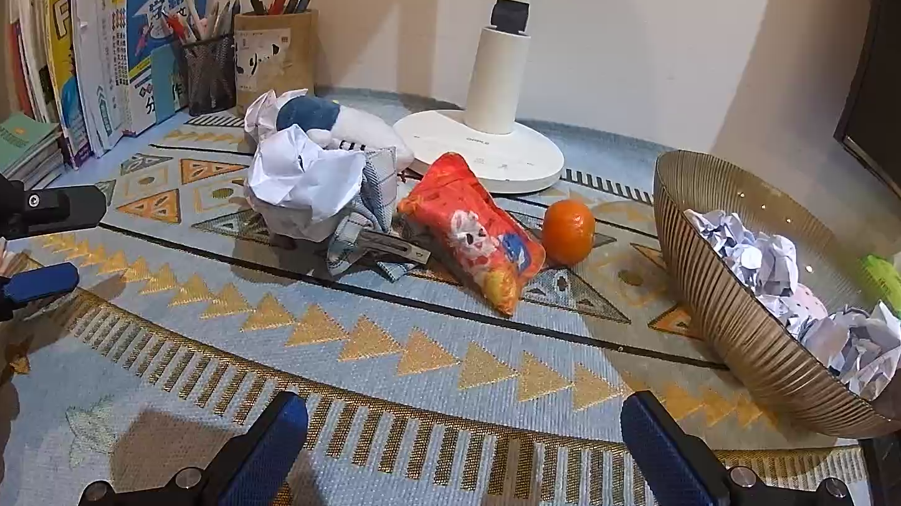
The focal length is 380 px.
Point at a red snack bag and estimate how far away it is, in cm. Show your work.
Location: (500, 256)
Edges: (423, 177), (527, 281)
Apparent size = sqrt((527 - 423)^2 + (281 - 177)^2) = 147 px
Real size ≈ 7.7 cm
Depth = focal length * real size / apparent size = 380 * 7.7 / 147 = 19.9 cm
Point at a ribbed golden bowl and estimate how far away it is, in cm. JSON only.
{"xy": [770, 362], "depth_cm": 12.7}
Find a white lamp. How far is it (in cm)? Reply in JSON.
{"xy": [507, 154], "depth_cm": 30.8}
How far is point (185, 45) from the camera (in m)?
0.30
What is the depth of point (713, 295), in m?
0.15
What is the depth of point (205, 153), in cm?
28.1
